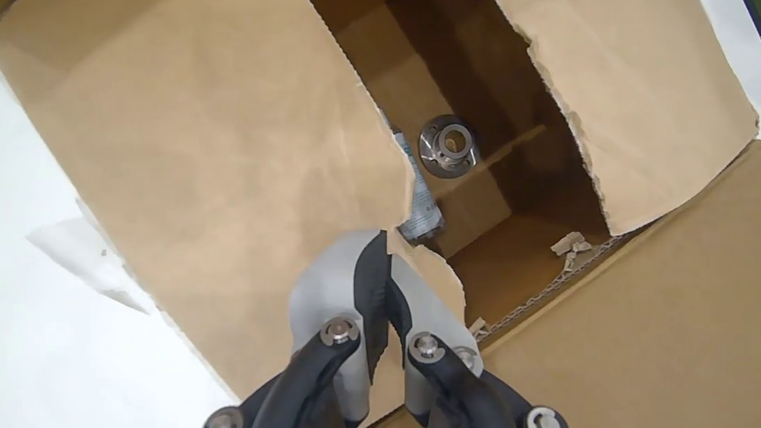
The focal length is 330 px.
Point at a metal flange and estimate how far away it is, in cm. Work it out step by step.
Pixel: (447, 145)
Opposite edges: (430, 120), (462, 175)
Size in the image = sqrt((462 - 430)**2 + (175 - 120)**2) = 64 px
Physical size ~ 5.8 cm
Depth = focal length * physical size / size in the image = 330 * 5.8 / 64 = 29.9 cm
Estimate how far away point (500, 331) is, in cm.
15.2
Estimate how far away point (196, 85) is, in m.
0.131
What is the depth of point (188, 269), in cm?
13.6
